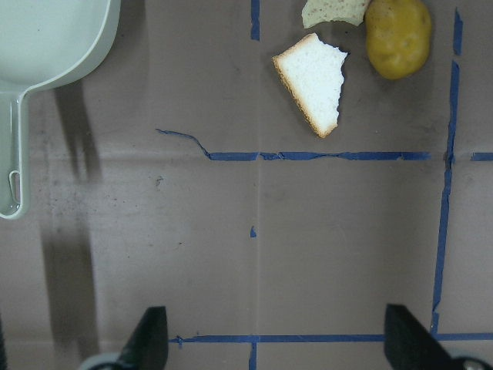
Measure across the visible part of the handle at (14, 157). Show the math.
Actual size ≈ 12.9 cm
Edges: (14, 92), (14, 218)
Apparent size = 218 - 92 = 126 px
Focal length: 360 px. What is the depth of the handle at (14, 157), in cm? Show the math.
Depth = focal length × actual size / apparent size = 360 × 12.9 / 126 = 36.9 cm
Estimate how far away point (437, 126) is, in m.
0.432
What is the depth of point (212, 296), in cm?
46.3
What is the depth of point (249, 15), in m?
0.411
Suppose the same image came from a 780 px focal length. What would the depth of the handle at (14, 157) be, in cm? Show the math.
Depth = focal length × actual size / apparent size = 780 × 12.9 / 126 = 79.9 cm
